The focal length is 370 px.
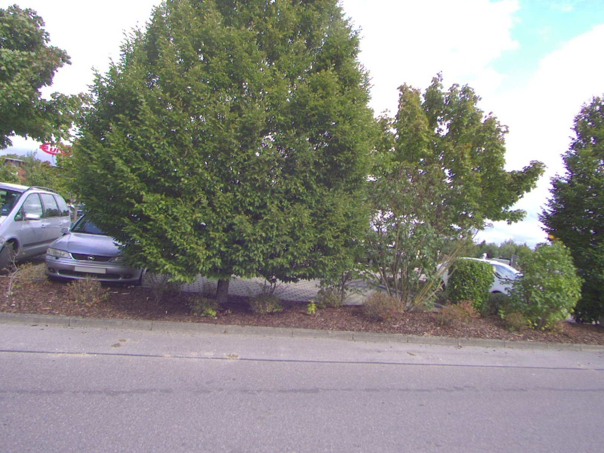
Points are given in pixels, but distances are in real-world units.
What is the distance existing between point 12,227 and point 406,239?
7188mm

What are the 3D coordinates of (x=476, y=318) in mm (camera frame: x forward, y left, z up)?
(7764, -3603, -1838)

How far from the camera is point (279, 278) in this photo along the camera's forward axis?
20.9 ft

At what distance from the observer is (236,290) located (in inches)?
344

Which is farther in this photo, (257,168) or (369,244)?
(369,244)

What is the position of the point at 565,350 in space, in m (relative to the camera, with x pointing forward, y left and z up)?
(7.08, -4.93, -2.24)

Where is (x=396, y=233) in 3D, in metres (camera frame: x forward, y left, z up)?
(6.26, -1.57, -0.12)

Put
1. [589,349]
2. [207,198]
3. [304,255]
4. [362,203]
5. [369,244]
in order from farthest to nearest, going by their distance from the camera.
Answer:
[589,349], [369,244], [362,203], [304,255], [207,198]

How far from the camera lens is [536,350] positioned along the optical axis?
683 centimetres

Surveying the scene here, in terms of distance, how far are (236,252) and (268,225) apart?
1.11 metres

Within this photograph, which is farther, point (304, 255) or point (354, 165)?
point (354, 165)

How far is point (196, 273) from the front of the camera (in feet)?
16.0

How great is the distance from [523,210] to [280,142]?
10.2 metres

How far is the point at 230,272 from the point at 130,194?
1632 mm

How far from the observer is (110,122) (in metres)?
4.84

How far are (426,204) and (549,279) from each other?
328cm

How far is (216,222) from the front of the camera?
188 inches

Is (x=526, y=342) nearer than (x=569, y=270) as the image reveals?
Yes

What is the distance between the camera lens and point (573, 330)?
776 centimetres

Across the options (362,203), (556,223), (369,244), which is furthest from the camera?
(556,223)

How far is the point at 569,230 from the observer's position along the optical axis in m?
9.04

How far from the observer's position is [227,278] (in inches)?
201

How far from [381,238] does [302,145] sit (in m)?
2.28
